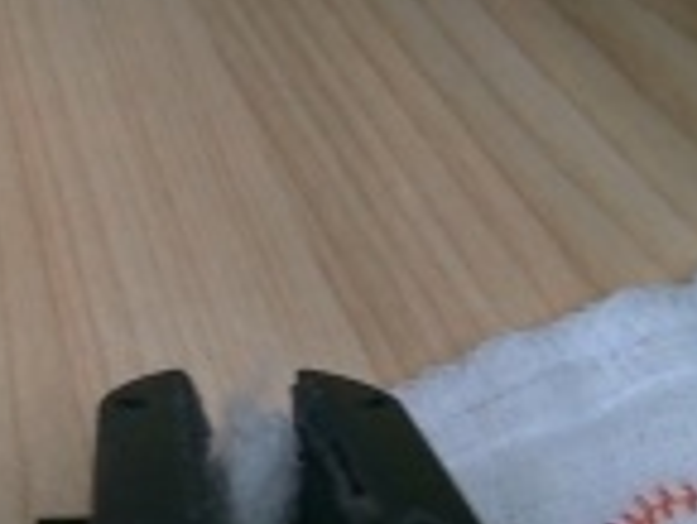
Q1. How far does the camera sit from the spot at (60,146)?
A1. 0.133m

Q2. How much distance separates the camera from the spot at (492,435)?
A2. 0.103m

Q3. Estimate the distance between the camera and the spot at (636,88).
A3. 0.165m

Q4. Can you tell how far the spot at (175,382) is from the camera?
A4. 0.092m

